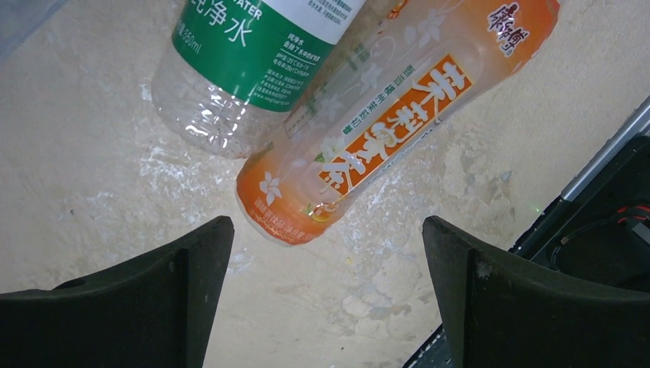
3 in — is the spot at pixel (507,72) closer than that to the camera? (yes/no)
no
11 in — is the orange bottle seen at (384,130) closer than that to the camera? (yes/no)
yes
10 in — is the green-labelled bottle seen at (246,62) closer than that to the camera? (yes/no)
yes
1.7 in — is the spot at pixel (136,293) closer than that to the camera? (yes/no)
no
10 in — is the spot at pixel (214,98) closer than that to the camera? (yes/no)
yes
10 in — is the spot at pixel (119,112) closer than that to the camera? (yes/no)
yes
